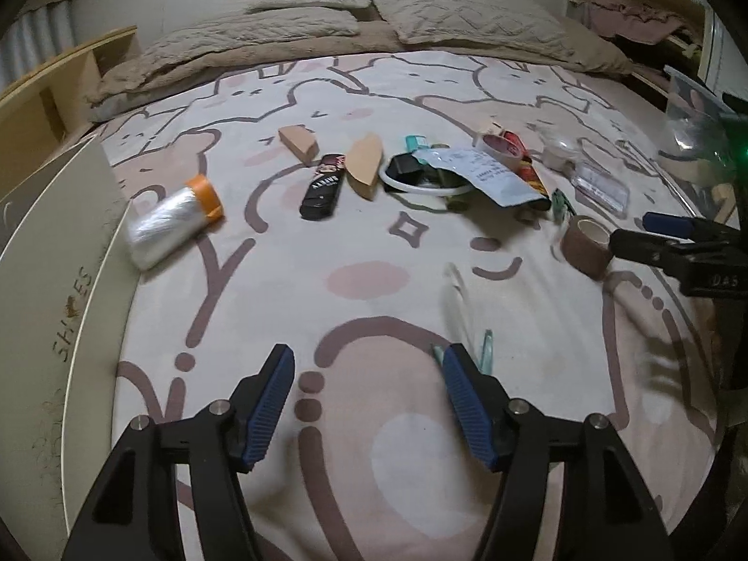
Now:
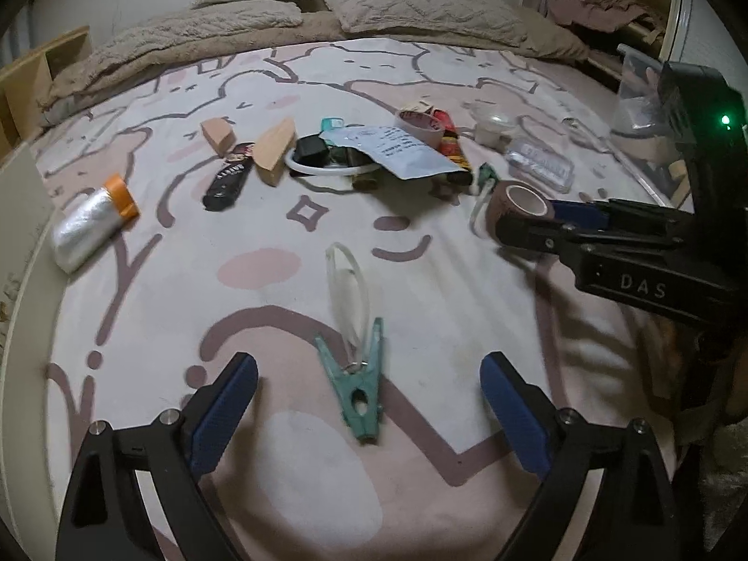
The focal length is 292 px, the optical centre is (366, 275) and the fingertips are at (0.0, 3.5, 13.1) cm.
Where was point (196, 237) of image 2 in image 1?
[296, 244]
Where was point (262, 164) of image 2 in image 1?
[360, 178]
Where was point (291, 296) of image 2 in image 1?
[402, 308]
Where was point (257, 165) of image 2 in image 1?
[353, 178]
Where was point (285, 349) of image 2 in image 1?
[402, 357]
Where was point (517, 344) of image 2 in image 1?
[588, 355]
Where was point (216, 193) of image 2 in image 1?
[315, 203]
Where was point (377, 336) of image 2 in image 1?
[489, 346]
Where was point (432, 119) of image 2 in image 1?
[509, 143]
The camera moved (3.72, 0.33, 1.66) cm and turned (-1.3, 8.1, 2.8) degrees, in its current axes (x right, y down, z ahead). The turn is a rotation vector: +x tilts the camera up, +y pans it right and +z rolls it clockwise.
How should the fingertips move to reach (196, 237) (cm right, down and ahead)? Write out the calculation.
Match in image 1: (296, 244)
Lens distortion: too large to triangulate
Depth by eye ≈ 17.1 cm
Right of the camera ≈ -11.3 cm
Down from the camera ≈ -2.6 cm
From the fingertips = (right, down, depth) − fingertips = (-11.3, -2.6, 17.1) − (0.0, 3.5, 13.1) = (-11.3, -6.1, 4.0) cm
Would the fingertips close on that exact spot? no
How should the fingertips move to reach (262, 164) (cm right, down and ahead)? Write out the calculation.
Match in image 1: (360, 178)
Lens distortion: too large to triangulate
Depth by eye ≈ 19.5 cm
Right of the camera ≈ -7.6 cm
Down from the camera ≈ -8.2 cm
From the fingertips = (right, down, depth) − fingertips = (-7.6, -8.2, 19.5) − (0.0, 3.5, 13.1) = (-7.6, -11.7, 6.4) cm
Would the fingertips close on that exact spot? no
